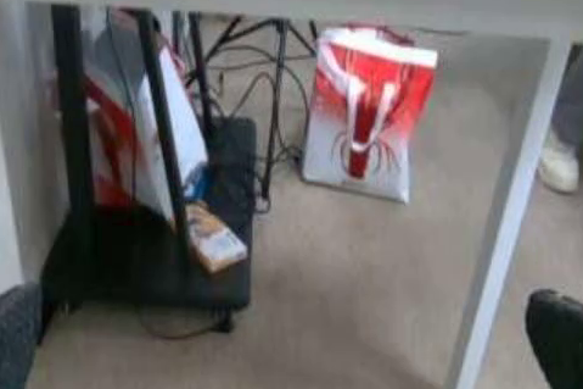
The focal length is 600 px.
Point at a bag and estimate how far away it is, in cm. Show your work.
Position in the image: (373, 77)
Edge pixels: (313, 99), (417, 121)
Span in the image = sqrt((417 - 313)^2 + (121 - 99)^2) = 106 px
Real span: about 26.4 cm
Distance from the camera = focal length * real span / span in the image = 600 * 26.4 / 106 = 149.4 cm
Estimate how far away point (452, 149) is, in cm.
184.3
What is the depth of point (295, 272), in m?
1.368
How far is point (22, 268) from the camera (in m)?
1.091
